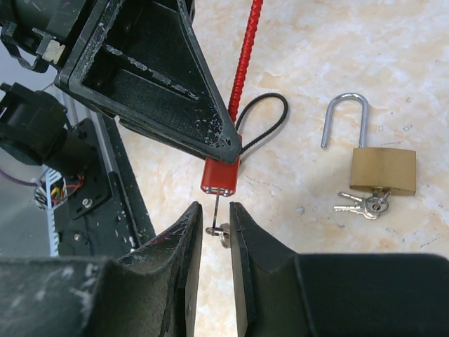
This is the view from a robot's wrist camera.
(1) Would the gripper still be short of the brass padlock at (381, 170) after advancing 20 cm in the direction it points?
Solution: no
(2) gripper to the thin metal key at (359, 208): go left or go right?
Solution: right
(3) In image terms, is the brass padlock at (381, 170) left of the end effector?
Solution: no
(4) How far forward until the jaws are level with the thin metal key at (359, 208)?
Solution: 0.066 m
